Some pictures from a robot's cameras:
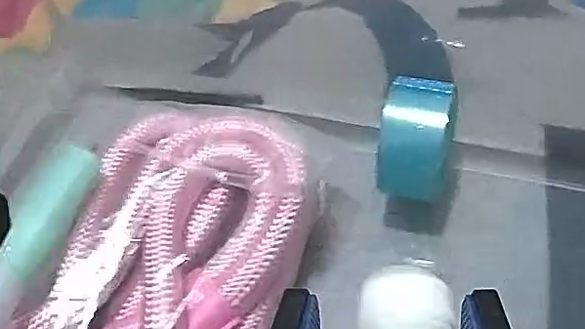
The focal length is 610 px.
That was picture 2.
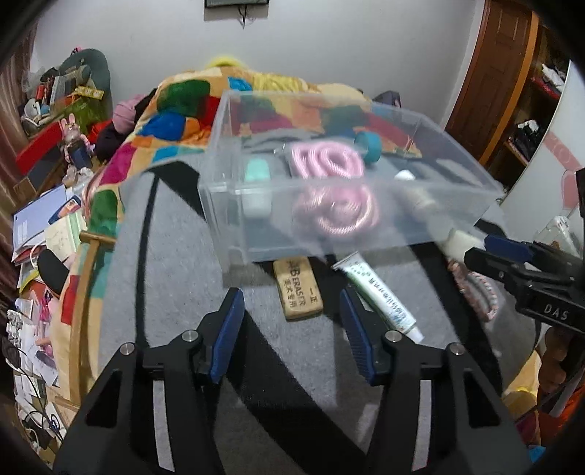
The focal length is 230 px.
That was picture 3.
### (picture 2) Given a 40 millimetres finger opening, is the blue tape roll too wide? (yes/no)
No.

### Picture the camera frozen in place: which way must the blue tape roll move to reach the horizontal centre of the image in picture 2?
Left.

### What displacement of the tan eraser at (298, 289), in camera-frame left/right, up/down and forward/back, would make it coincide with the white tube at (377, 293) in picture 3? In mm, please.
52 millimetres right, then 5 millimetres down, then 1 millimetre forward.

